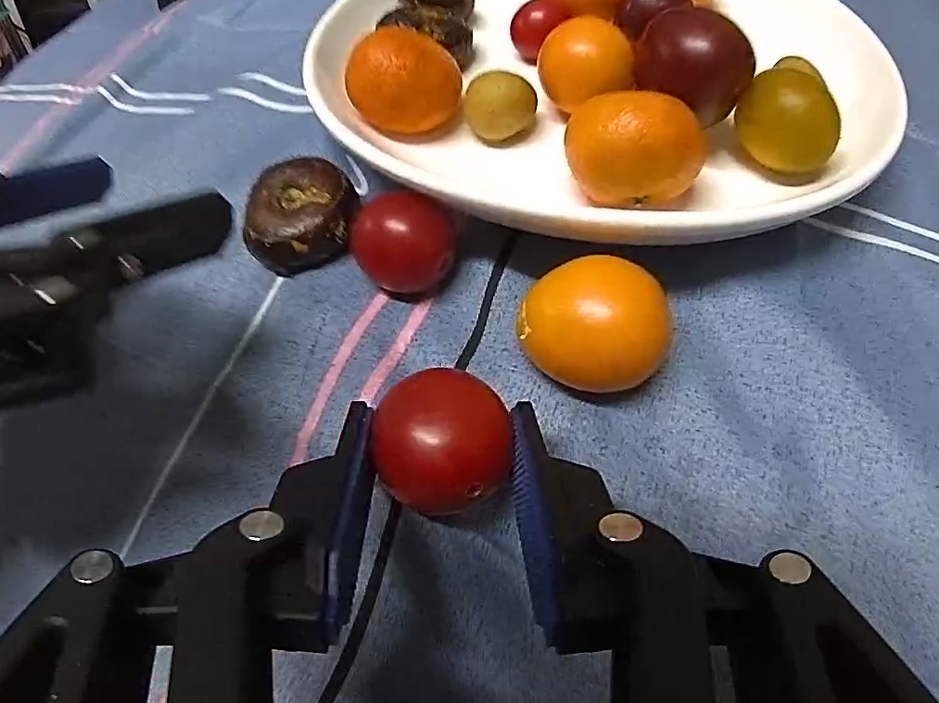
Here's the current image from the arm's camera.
The orange fruit at <595, 324> measures thirty-nine millimetres across.
Of the two, the orange fruit at <595, 324> and the tomato, the farther is the orange fruit.
The real-world distance between the orange fruit at <595, 324> and the brown round fruit at <298, 215> is approximately one hundred two millimetres.
The brown round fruit at <298, 215> is at a depth of one hundred eighty-one millimetres.
The camera's distance to the plate comes out to one hundred thirty-four millimetres.
